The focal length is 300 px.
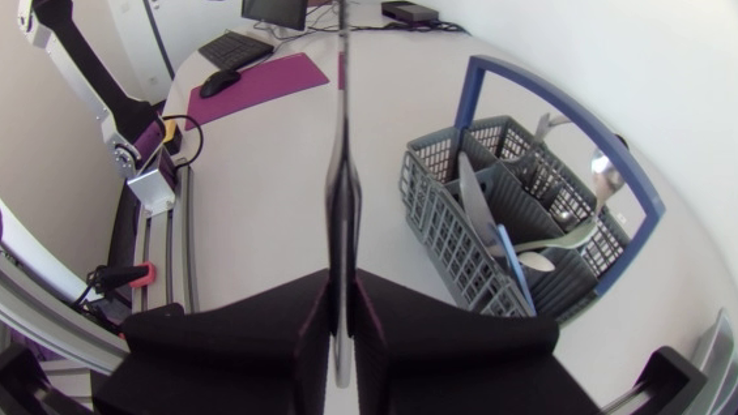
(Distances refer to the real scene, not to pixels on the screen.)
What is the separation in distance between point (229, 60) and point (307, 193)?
25.85 inches

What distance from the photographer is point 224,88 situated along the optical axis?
0.66 metres

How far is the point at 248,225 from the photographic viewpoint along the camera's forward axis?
38.2 cm

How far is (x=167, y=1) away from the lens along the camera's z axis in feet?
5.26

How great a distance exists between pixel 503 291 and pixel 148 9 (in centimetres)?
292.2

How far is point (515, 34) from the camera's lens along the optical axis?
0.69 m

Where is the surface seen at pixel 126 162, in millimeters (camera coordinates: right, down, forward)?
(-320, -57, 294)

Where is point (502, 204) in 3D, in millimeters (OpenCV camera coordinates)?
(137, -2, 284)

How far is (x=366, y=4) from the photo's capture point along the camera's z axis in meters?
1.20

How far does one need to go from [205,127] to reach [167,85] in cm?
241.0

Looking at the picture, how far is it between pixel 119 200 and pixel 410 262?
2.06 metres

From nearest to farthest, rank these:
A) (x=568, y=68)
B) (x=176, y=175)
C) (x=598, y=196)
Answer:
(x=598, y=196) < (x=176, y=175) < (x=568, y=68)

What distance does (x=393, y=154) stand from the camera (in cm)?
46.0

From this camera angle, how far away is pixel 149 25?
166.7cm

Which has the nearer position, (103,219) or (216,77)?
(216,77)

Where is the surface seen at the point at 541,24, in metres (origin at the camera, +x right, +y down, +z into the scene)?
(0.479, -0.484, 0.589)

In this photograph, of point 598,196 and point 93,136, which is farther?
point 93,136

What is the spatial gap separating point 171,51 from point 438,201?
2834mm

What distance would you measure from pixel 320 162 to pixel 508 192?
0.29m

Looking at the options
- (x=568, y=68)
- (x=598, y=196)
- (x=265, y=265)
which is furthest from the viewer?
(x=568, y=68)

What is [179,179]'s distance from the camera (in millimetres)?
394

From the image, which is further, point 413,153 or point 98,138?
point 98,138

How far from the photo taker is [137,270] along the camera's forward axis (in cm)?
27.0
